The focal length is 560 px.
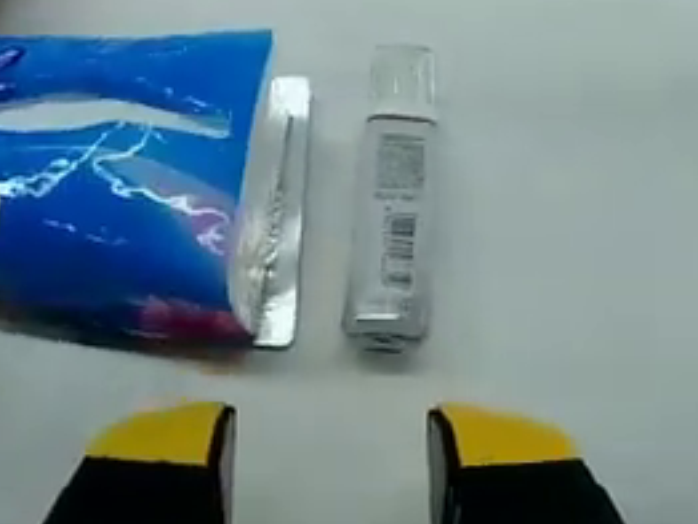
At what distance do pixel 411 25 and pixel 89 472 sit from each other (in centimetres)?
24.6

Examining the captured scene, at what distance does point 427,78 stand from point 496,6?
0.096 m

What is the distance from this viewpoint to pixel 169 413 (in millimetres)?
101

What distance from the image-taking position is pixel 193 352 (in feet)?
0.639

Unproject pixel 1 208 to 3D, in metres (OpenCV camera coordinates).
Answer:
(-0.105, -0.012, 0.148)

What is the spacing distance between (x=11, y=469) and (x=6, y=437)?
0.042 ft

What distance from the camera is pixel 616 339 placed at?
0.198m

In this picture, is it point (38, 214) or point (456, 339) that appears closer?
point (38, 214)

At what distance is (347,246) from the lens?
21.2cm

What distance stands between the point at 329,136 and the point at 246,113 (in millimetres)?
70

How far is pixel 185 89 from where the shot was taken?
0.168 m

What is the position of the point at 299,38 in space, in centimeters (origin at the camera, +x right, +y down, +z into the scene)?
(-2.3, -10.7, 25.5)

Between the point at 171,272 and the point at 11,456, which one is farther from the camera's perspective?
the point at 11,456

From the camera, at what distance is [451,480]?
0.088m

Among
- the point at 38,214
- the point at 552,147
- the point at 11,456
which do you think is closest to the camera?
the point at 38,214

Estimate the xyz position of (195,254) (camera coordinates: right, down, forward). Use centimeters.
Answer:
(-4.1, -0.2, 14.9)

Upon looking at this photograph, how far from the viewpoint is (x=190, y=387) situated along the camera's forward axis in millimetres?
190

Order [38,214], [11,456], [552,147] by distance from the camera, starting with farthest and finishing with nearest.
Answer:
1. [552,147]
2. [11,456]
3. [38,214]

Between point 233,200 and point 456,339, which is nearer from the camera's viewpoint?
point 233,200

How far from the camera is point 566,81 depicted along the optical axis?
0.247 metres

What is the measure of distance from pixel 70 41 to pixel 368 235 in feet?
0.434

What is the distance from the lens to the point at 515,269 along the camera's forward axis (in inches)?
8.25

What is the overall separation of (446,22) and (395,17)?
26 mm
